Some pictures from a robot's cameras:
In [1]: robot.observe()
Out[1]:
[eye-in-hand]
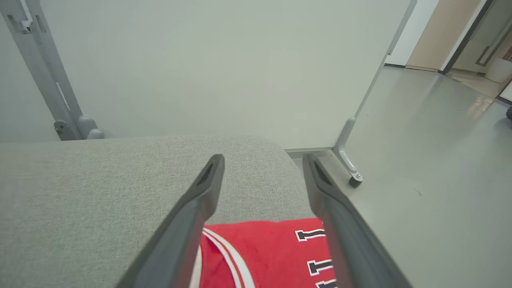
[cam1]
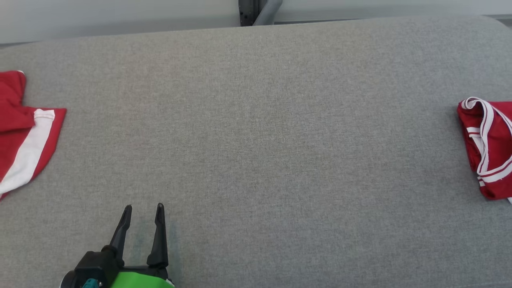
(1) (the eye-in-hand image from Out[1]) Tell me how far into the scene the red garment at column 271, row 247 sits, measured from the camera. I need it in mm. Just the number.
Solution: 194
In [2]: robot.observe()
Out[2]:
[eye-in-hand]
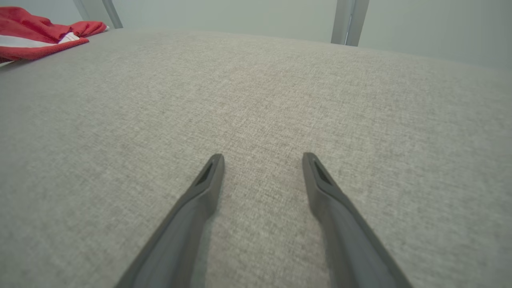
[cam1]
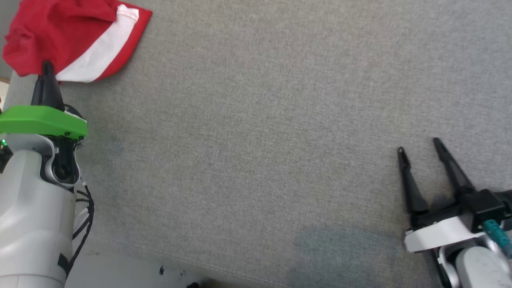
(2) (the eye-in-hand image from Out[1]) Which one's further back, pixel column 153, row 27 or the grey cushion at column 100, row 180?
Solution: pixel column 153, row 27
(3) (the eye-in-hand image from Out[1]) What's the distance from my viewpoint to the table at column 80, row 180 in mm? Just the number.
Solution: 250
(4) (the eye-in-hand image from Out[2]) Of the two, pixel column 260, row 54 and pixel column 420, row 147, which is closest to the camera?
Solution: pixel column 420, row 147
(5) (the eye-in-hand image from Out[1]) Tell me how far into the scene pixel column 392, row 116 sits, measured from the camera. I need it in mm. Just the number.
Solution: 1568
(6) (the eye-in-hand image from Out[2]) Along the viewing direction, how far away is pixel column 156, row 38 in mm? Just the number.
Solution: 298
